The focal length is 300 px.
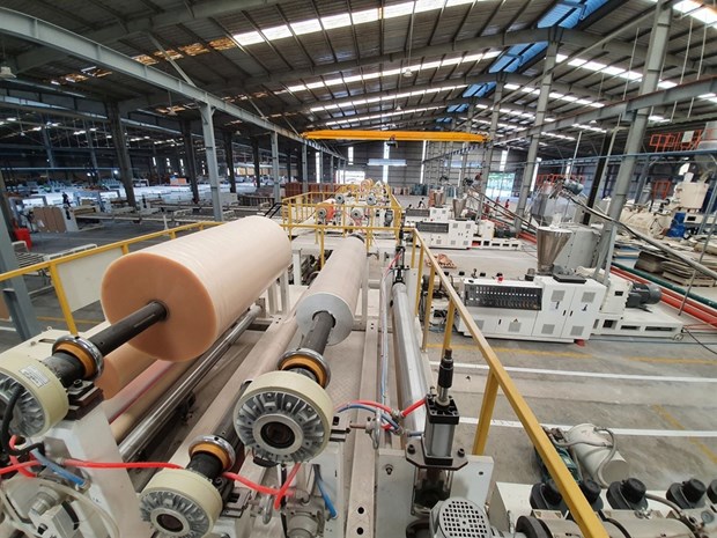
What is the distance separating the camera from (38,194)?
2423cm

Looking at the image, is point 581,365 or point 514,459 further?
point 581,365

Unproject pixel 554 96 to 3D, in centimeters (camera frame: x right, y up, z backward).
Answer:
(1121, 985, -1739)

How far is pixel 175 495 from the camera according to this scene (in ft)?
3.65

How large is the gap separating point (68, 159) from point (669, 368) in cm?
4451

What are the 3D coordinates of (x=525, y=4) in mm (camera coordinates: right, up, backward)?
(5537, 8775, -10078)

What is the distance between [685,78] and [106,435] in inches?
819

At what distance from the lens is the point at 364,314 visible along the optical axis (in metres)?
3.65

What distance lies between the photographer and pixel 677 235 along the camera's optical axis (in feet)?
47.1

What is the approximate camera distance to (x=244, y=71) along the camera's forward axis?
12.0 meters

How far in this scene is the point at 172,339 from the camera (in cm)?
189

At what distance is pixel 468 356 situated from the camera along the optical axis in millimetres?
5934

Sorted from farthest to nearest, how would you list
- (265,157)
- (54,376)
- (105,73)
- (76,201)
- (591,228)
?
(265,157) > (76,201) > (105,73) > (591,228) > (54,376)

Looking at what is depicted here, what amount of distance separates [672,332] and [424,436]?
8.54 metres

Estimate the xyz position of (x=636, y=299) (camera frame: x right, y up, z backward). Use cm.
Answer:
(654, -71, -716)

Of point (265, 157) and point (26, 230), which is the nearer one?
point (26, 230)

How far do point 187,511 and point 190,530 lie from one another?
121 millimetres

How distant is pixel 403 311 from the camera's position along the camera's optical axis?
3227mm

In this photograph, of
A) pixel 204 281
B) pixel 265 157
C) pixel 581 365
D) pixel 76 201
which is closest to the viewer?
pixel 204 281

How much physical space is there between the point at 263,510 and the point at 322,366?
789 mm

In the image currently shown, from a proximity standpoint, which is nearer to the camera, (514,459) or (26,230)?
(514,459)

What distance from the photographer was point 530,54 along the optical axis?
1455 cm

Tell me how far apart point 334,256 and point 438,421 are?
1995mm
